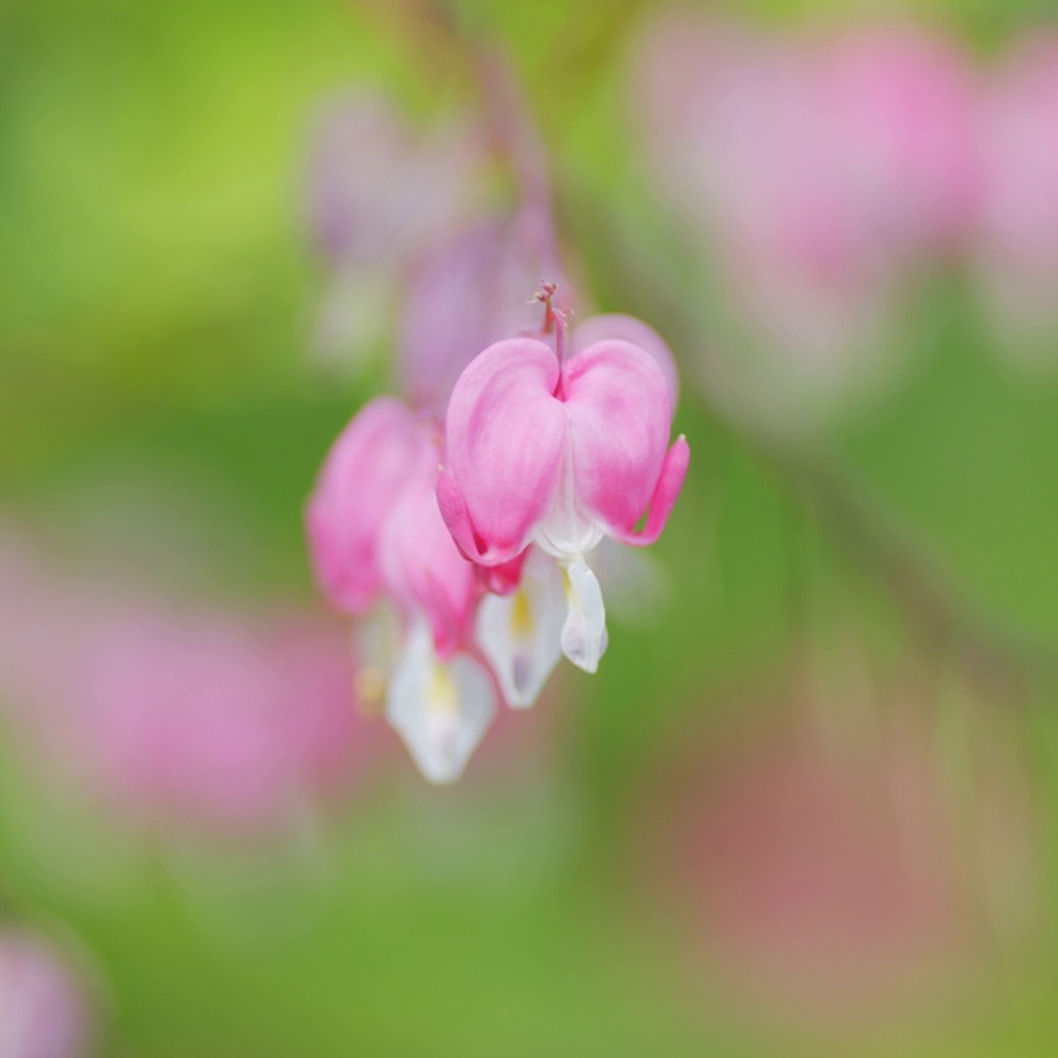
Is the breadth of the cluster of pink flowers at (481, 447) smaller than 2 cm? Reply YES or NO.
NO
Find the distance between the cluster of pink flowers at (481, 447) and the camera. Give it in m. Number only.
0.247
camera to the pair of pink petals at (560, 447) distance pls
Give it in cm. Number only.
24.8
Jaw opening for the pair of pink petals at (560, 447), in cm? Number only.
2.4
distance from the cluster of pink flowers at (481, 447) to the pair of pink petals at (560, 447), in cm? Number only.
0.7
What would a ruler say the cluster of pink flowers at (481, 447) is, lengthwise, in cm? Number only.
6.7
